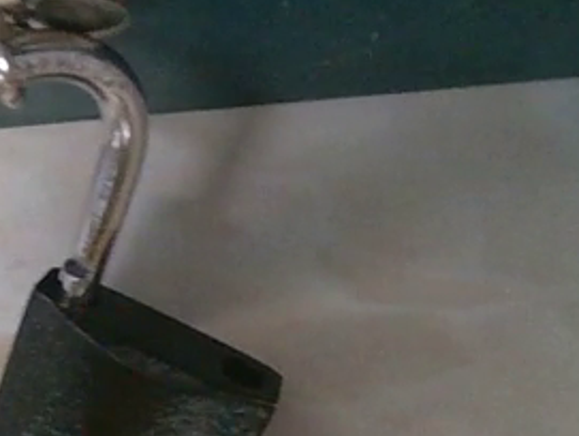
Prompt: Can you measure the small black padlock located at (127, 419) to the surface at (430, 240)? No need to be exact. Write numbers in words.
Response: Two inches.

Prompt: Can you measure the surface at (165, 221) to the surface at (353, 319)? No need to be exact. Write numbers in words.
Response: One inch.

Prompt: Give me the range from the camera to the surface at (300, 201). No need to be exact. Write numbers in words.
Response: Five inches.

